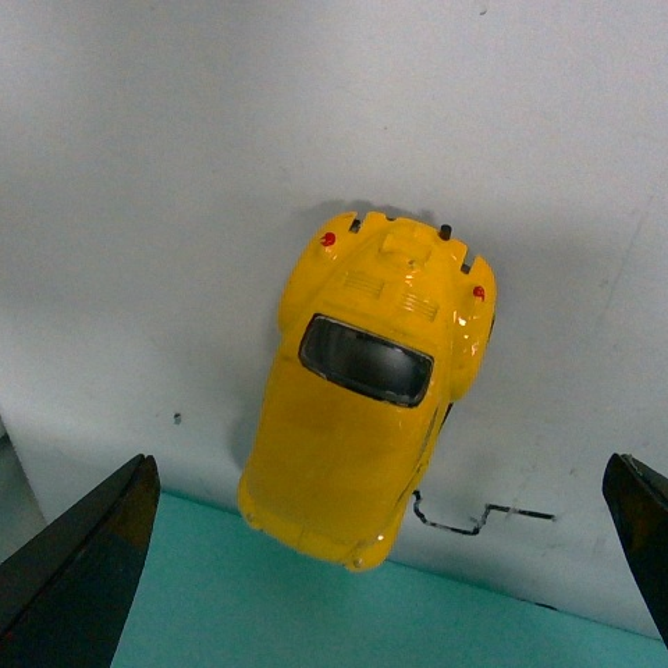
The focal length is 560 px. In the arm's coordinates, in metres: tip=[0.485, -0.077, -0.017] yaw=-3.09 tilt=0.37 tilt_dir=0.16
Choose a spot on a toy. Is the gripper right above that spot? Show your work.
Toy: pixel (386, 313)
Where the gripper would land: (384, 428)
Offset right in the picture ≈ -0.004 m
Offset up in the picture ≈ 0.020 m
Picture right, in the arm's axes = (cos(yaw), sin(yaw)) = (cos(-3.09), sin(-3.09)) = (-0.999, -0.052)
Picture up, in the arm's axes = (-sin(yaw), cos(yaw)) = (0.052, -0.999)
Move = offset right × picture right + offset up × picture up = -0.004 × (-0.999, -0.052) + 0.020 × (0.052, -0.999) = (0.005, -0.020) m
Goal = tip + move = (0.485, -0.077) + (0.005, -0.020) = (0.490, -0.097) m
Length of the move = √(0.005² + (-0.020)²) = 0.021 m
Lined up (within 0.02 m)? 0.021 ≥ 0.02, so no
